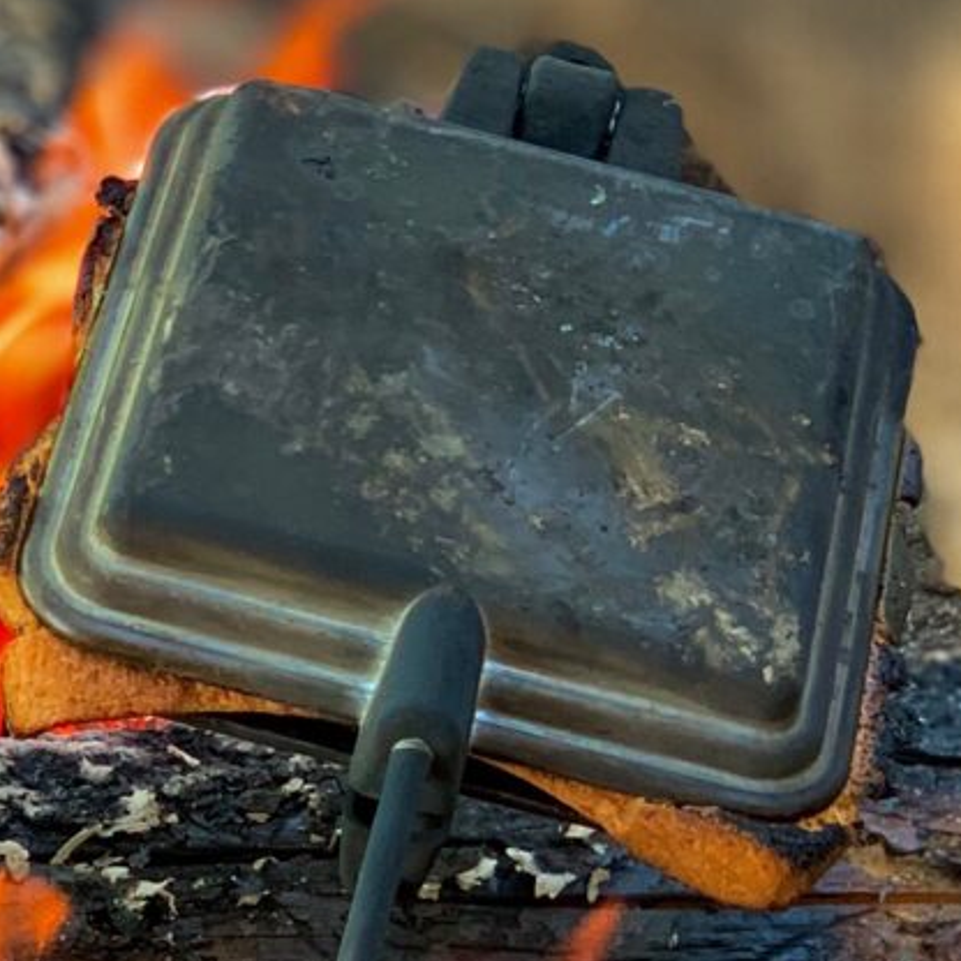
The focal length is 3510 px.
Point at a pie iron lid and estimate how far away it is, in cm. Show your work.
Pixel: (483, 444)
Edge pixels: (93, 331), (881, 553)
Size in pixels = sqrt((881 - 93)^2 + (553 - 331)^2) = 819 px
Actual size ≈ 10.6 cm
Depth = focal length * actual size / size in pixels = 3510 * 10.6 / 819 = 45.4 cm
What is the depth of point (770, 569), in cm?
44.9
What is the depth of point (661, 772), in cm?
44.3
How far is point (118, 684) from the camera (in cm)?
45.4
